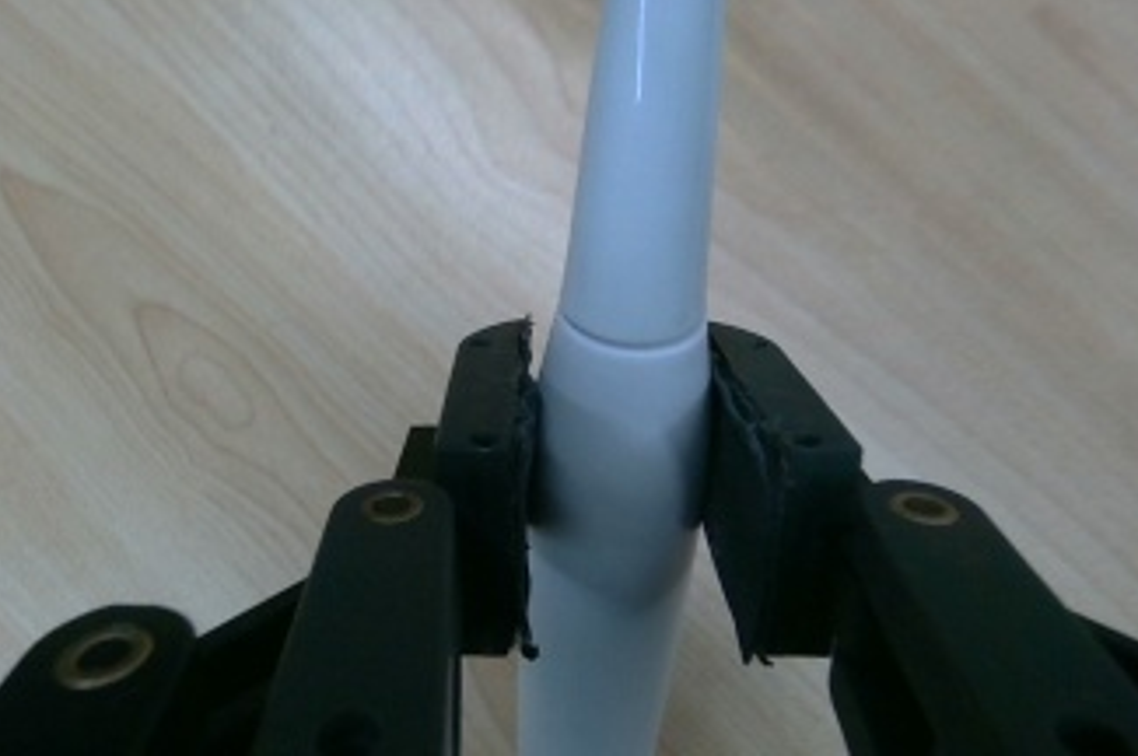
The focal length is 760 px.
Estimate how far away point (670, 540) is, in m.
0.093
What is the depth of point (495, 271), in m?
0.202
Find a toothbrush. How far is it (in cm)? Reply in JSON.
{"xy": [625, 365], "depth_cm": 8.3}
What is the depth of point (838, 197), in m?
0.201
